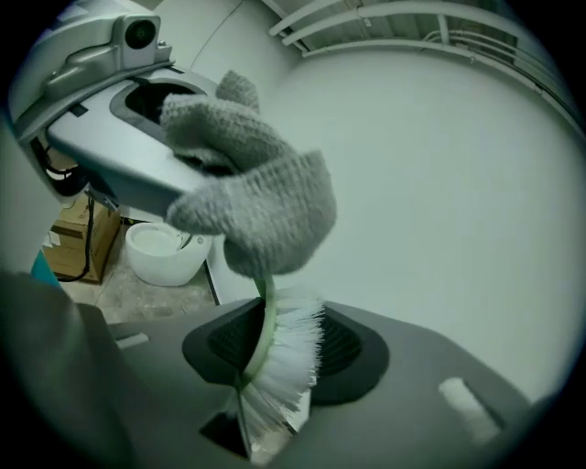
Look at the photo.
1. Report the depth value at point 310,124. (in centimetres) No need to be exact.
69 cm
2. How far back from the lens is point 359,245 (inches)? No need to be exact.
18 in
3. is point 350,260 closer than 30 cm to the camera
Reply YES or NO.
NO
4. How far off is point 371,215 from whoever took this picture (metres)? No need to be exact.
0.45 m
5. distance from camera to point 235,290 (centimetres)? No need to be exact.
92 cm
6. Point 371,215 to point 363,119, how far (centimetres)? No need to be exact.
47 cm
